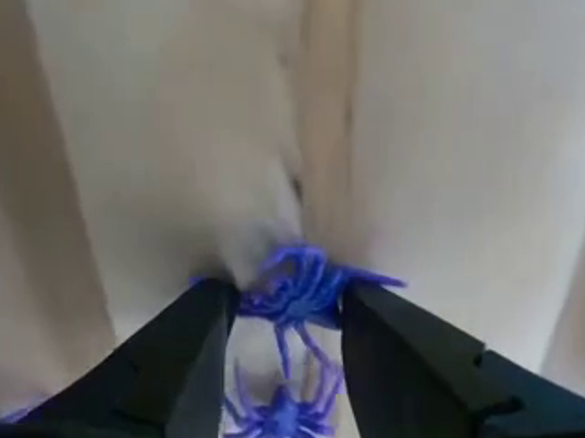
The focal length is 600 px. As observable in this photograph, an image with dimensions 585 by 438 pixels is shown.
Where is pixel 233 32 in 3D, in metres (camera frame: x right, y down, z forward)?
(-0.008, -0.025, 0.078)

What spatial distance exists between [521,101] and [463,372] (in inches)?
1.55

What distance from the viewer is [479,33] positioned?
80 mm

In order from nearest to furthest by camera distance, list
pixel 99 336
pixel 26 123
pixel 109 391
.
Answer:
pixel 109 391
pixel 26 123
pixel 99 336

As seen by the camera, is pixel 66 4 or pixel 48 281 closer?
pixel 66 4

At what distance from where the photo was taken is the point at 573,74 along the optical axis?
0.085 m

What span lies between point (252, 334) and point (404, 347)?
0.038m

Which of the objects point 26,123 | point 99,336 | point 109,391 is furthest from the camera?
point 99,336

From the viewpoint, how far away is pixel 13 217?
0.092 meters

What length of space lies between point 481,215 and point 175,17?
0.056 meters

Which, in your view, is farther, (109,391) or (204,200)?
(204,200)

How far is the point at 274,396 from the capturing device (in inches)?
4.70

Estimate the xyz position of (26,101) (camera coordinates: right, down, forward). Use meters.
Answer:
(-0.038, -0.017, 0.081)

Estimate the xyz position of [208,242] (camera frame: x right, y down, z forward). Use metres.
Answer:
(-0.014, 0.004, 0.098)

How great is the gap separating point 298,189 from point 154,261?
27 mm

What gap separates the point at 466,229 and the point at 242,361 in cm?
4.7

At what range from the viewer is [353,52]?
0.264ft

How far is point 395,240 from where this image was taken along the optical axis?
100mm

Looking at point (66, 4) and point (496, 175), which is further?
point (496, 175)

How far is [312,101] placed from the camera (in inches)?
3.32

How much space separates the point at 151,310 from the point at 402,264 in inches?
1.76

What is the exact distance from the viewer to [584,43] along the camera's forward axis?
82mm

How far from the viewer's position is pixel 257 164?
90 millimetres
